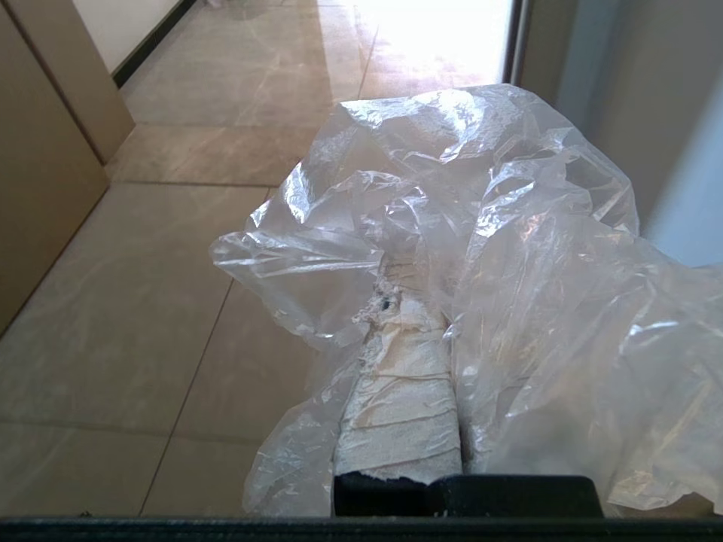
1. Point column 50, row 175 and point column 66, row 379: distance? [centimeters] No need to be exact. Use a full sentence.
The vector from point column 50, row 175 to point column 66, row 379 has a length of 45 centimeters.
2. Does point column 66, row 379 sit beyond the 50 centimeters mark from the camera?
yes
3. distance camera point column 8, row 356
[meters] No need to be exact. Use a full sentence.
Point column 8, row 356 lies at roughly 0.96 meters from the camera.
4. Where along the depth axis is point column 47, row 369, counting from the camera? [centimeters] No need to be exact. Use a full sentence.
The distance between the lens and point column 47, row 369 is 93 centimeters.
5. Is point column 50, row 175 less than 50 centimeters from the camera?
no
